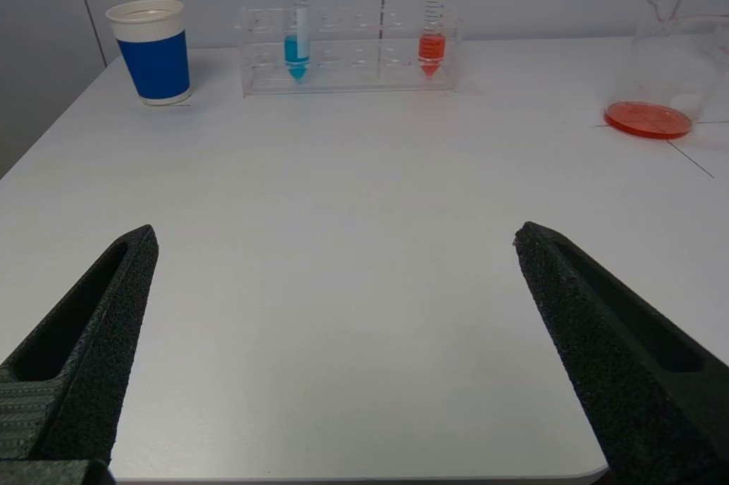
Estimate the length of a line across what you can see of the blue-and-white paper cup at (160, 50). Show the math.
Real span ≈ 6.5 cm
Opposite edges: (122, 54), (186, 49)
Span in the image = √((186 - 122)² + (54 - 49)²) = 64 px
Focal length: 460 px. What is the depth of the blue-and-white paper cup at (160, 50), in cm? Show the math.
Distance = focal length · real span / span in the image = 460 · 6.5 / 64 = 46.7 cm
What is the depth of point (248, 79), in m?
0.520
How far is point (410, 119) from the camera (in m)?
0.464
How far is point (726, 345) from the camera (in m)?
0.248
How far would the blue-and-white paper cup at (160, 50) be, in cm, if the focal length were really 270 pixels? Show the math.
Distance = focal length · real span / span in the image = 270 · 6.5 / 64 = 27.4 cm
